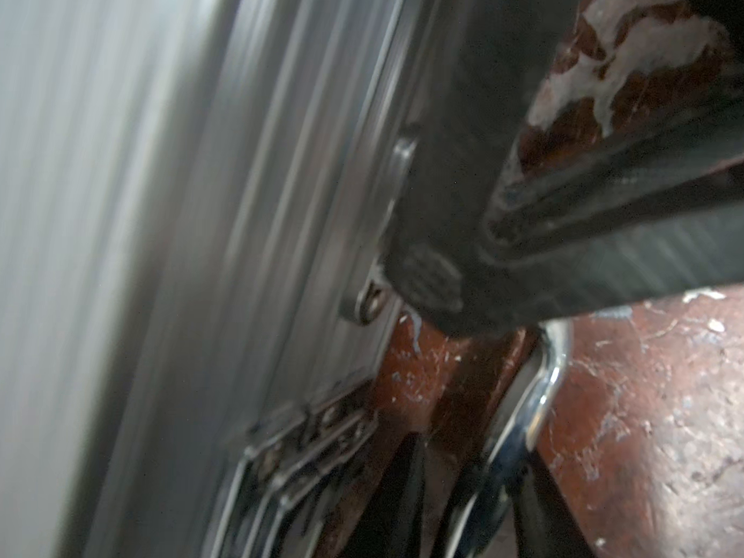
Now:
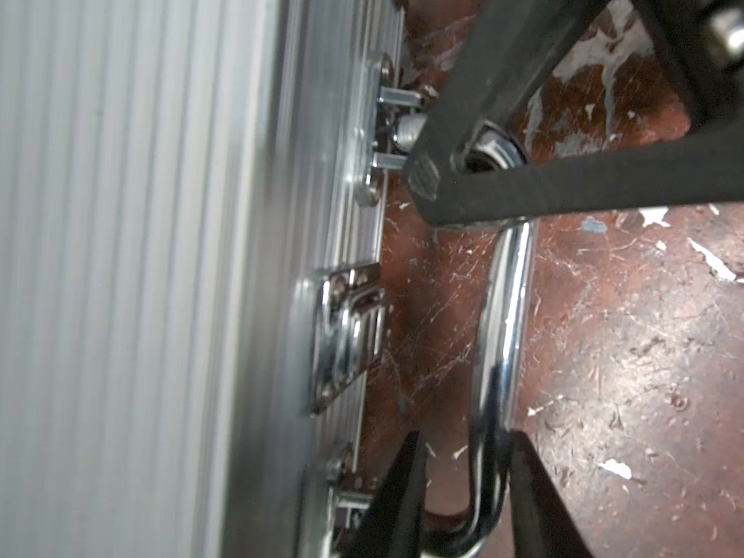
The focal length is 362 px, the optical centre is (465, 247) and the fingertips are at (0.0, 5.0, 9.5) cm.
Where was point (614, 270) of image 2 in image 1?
[650, 366]
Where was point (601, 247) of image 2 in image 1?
[628, 337]
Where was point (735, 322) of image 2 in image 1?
out of view
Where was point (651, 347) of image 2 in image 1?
[723, 471]
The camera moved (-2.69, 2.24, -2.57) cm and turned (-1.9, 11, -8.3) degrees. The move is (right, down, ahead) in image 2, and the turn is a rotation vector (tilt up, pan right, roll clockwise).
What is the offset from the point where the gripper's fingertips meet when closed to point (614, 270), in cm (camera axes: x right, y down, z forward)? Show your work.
Match in image 1: (650, 366)
Lens distortion: small
With the camera's turn undone = (650, 366) rotated by (1.9, -11, 8.3) degrees = (552, 364)
Parallax in y = 364 - 270 = 94 px
Pixels from centre = 364 - 247 = 117 px
Depth = (focal length * move down - pixels from centre * move ahead) / parallax = (362 * 2.24 - 117 * (-2.57)) / 94 = (810.88 - (-300.69)) / 94 = 1111.57 / 94 = 11.8 cm
Right of the camera = (x - centre x) * depth / focal length = (614 - 465) * 11.8 / 362 = 4.9 cm
Down from the camera = (y - centre y) * depth / focal length = (270 - 247) * 11.8 / 362 = 0.7 cm
From the fingertips = (right, down, depth) - fingertips = (4.9, 0.7, 11.8) - (0.0, 5.0, 9.5) = (4.9, -4.3, 2.3) cm
Between the fingers? no
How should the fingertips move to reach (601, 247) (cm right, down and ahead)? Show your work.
Match in image 1: (628, 337)
Lens distortion: small
With the camera's turn undone = (628, 337) rotated by (1.9, -11, 8.3) degrees = (537, 336)
Parallax in y = 336 - 247 = 89 px
Pixels from centre = 336 - 247 = 89 px
Depth = (focal length * move down - pixels from centre * move ahead) / parallax = (362 * 2.24 - 89 * (-2.57)) / 89 = (810.88 - (-228.73)) / 89 = 1039.61 / 89 = 11.7 cm
Right of the camera = (x - centre x) * depth / focal length = (601 - 465) * 11.7 / 362 = 4.4 cm
Down from the camera = (y - centre y) * depth / focal length = (247 - 247) * 11.7 / 362 = 0.0 cm
From the fingertips = (right, down, depth) - fingertips = (4.4, 0.0, 11.7) - (0.0, 5.0, 9.5) = (4.4, -5.0, 2.2) cm
Between the fingers? no
